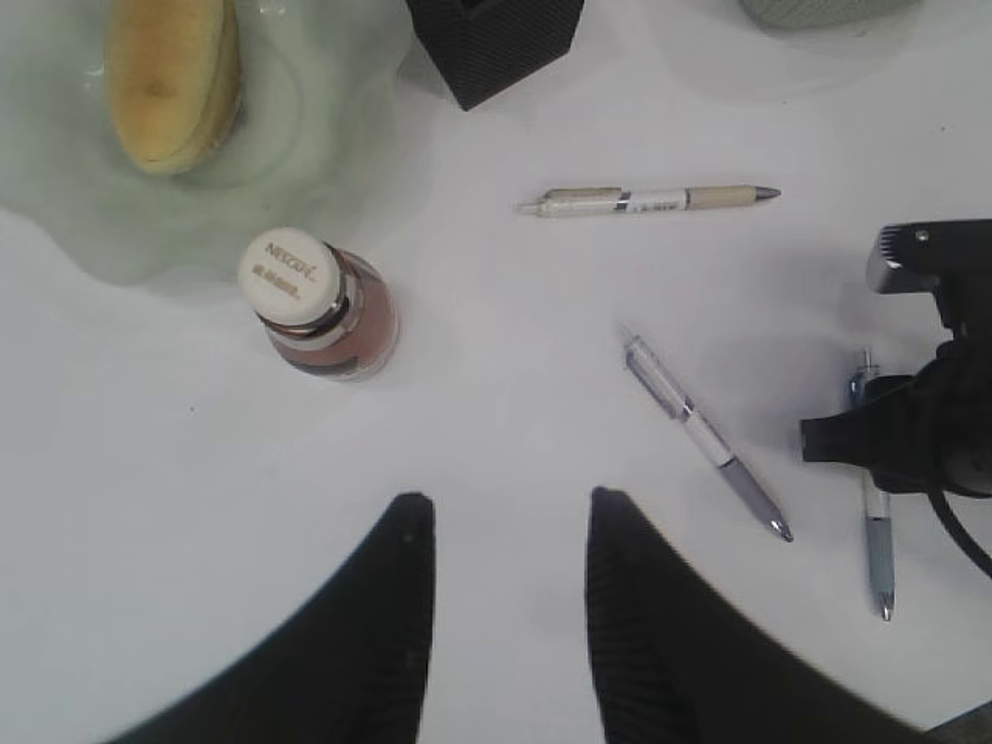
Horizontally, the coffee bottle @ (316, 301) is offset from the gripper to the left.
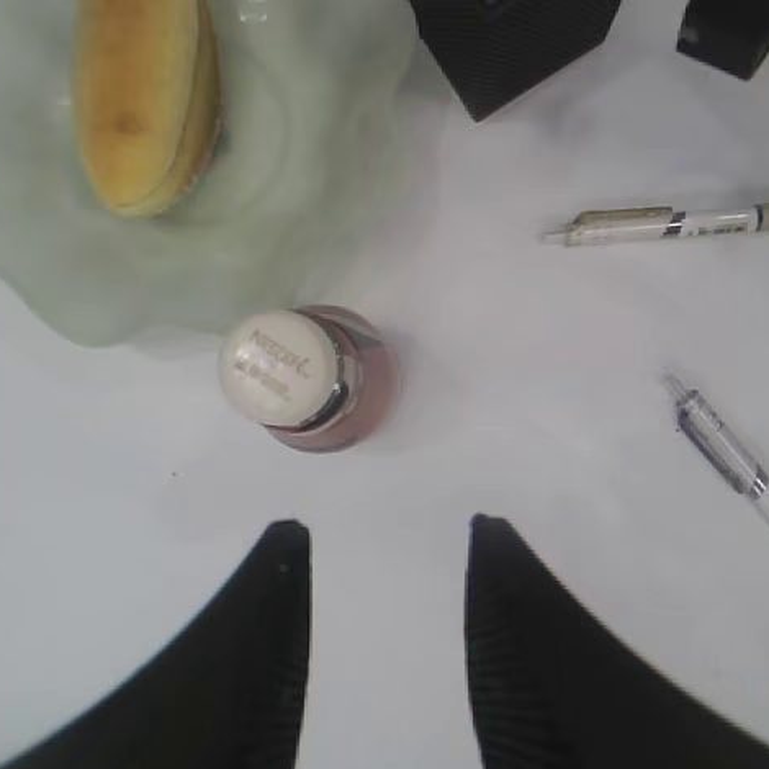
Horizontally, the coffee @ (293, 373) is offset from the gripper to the left.
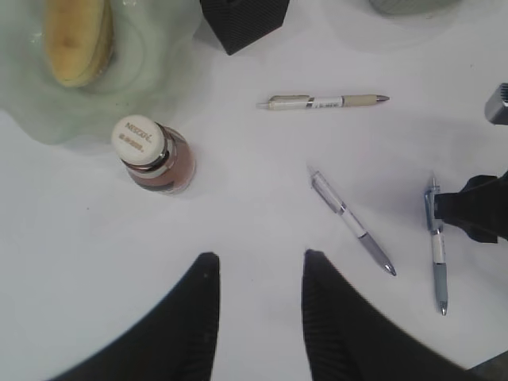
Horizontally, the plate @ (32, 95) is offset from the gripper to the left.
